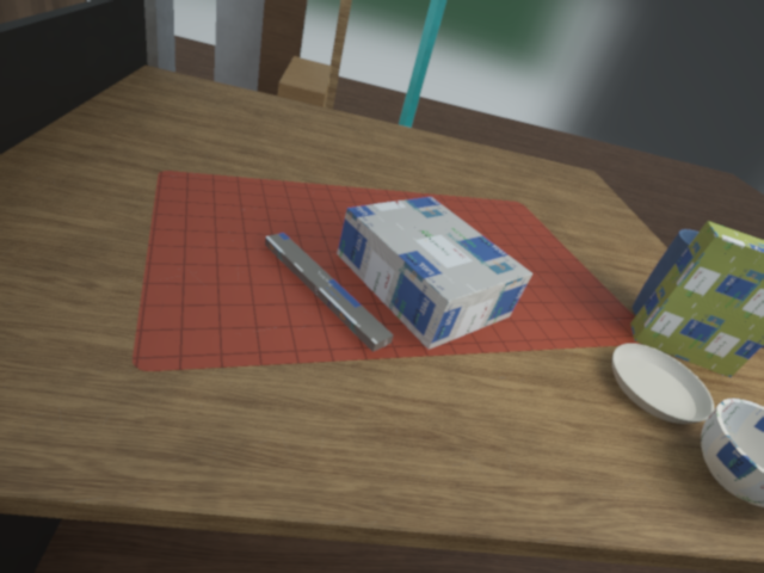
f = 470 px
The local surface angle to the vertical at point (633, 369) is 90°.
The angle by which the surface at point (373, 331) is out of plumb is 89°.
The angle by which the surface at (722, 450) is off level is 84°.
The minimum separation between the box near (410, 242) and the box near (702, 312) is 7.5 inches.
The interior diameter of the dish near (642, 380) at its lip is 4.7 inches.
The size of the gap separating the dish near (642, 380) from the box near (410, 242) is 5.3 inches.
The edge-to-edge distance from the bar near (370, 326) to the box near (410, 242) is 1.4 inches.
